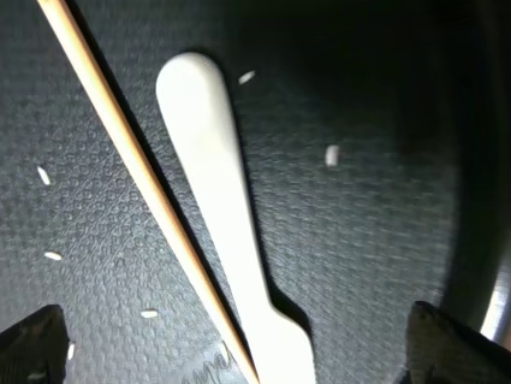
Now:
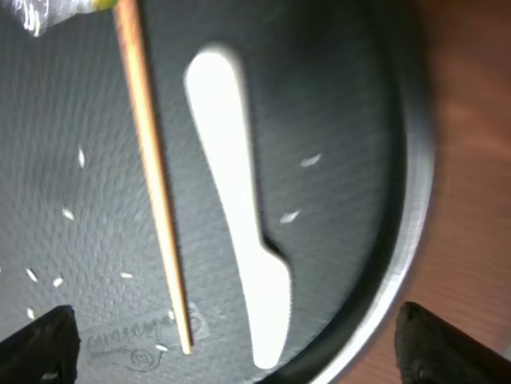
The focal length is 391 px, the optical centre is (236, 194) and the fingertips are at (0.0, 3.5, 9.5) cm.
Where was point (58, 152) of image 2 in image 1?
[15, 180]
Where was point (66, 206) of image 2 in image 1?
[47, 244]
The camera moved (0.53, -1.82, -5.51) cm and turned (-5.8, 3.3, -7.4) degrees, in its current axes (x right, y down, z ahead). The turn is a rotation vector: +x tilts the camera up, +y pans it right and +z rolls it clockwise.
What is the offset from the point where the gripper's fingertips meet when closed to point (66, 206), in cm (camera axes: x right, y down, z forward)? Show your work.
Same point in image 1: (47, 244)
Lens distortion: small
Without the rotation = (47, 244) rotated by (5.8, -3.3, 7.4) degrees = (17, 178)
Parallax in x = 17 - 66 = -49 px
Pixels from centre = 17 - 236 = -219 px
Depth = (focal length * move right - pixels from centre * move ahead) / parallax = (391 * 0.53 - (-219) * (-5.51)) / (-49) = (207.23 - 1206.69) / (-49) = -999.46 / (-49) = 20.4 cm
Right of the camera = (x - centre x) * depth / focal length = (66 - 236) * 20.4 / 391 = -8.9 cm
Down from the camera = (y - centre y) * depth / focal length = (206 - 194) * 20.4 / 391 = 0.6 cm
From the fingertips = (right, down, depth) - fingertips = (-8.9, 0.6, 20.4) - (0.0, 3.5, 9.5) = (-8.9, -2.9, 10.9) cm
Between the fingers? no
